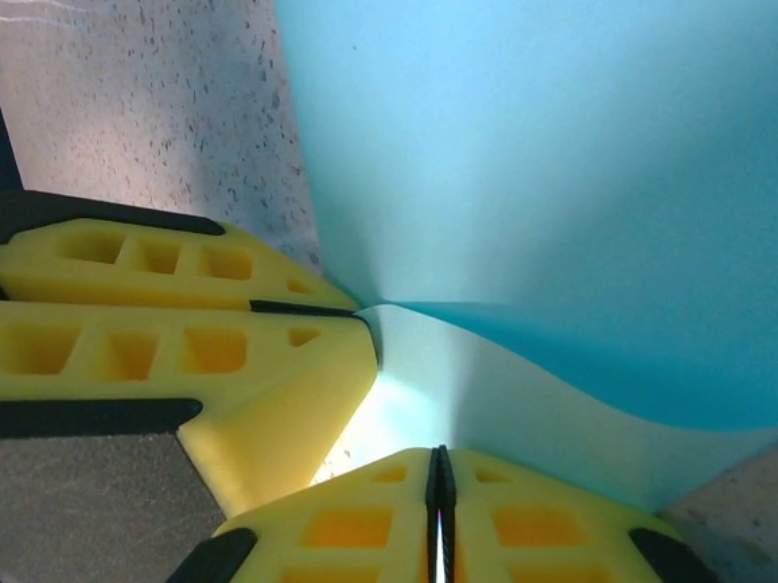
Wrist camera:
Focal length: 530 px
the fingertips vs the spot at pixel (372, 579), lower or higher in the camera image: Higher.
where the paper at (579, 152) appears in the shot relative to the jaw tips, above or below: Above.
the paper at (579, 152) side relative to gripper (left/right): Right.
